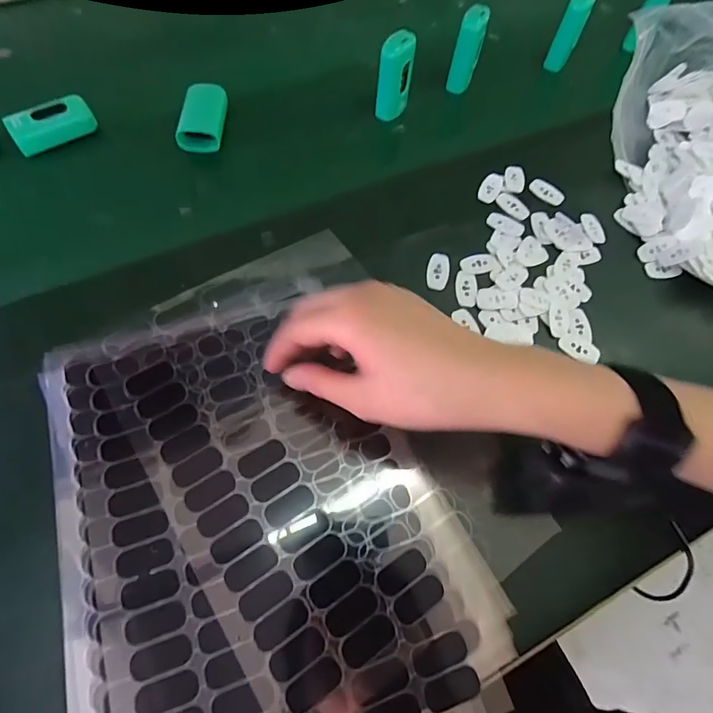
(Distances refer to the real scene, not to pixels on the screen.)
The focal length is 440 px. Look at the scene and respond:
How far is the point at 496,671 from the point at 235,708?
0.458 feet

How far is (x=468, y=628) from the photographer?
24.6 cm

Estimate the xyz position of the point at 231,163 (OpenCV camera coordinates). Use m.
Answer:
(-0.109, -0.169, 0.382)

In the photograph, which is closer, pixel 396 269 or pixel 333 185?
pixel 396 269

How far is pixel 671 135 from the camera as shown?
0.416m

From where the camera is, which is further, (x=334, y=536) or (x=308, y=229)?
(x=308, y=229)

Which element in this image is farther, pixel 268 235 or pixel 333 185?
pixel 333 185

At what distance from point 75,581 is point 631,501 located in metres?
0.345

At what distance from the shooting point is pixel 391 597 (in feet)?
0.811

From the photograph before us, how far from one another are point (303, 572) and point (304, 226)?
0.828ft

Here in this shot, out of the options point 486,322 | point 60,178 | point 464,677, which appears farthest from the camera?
point 60,178

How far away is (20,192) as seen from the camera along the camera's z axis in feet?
1.187

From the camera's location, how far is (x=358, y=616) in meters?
0.243

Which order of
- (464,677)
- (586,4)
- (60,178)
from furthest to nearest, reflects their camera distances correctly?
1. (586,4)
2. (60,178)
3. (464,677)

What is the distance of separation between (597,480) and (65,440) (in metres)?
0.313

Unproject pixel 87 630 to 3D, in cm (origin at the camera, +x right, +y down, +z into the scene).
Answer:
(-14.3, 14.5, 23.1)

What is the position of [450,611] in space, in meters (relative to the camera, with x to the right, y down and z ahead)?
(0.053, 0.144, 0.247)

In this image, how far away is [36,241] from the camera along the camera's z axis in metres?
0.346

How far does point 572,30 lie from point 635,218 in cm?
21.8

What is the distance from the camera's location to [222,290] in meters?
0.311

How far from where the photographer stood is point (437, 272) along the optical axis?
345 millimetres

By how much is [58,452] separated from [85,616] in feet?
0.306

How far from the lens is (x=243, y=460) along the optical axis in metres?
0.270
